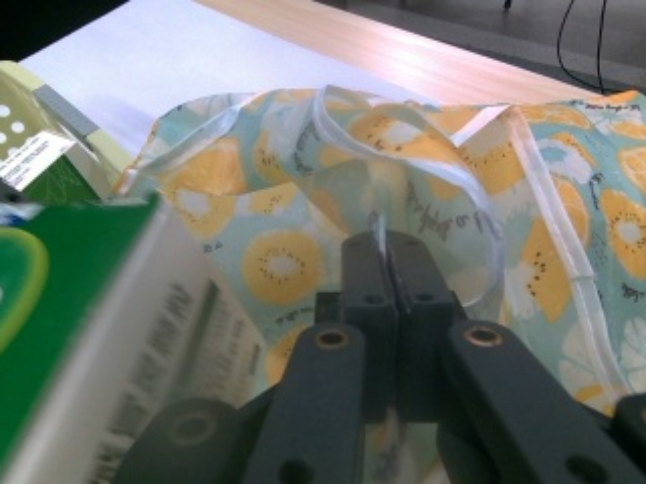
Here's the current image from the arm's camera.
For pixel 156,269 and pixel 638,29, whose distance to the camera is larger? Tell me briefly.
Pixel 638,29, I'd say.
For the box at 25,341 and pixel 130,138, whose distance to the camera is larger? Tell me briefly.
Pixel 130,138, I'd say.
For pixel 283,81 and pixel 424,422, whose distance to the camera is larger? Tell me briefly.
Pixel 283,81, I'd say.
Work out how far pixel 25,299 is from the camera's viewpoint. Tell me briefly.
It's about 89 millimeters away.
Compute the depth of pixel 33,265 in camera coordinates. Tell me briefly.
Roughly 96 millimeters.
